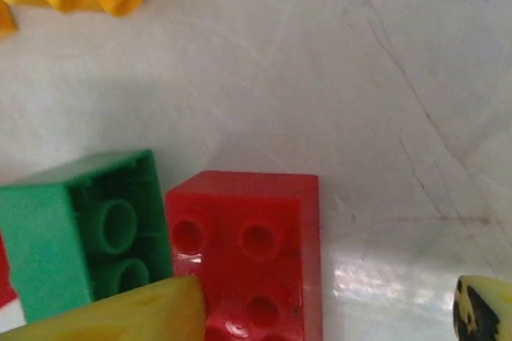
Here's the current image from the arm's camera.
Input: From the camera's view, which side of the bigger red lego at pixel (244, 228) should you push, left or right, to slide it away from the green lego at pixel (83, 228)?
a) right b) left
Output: b)
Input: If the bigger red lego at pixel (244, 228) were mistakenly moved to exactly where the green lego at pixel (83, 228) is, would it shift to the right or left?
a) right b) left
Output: b)
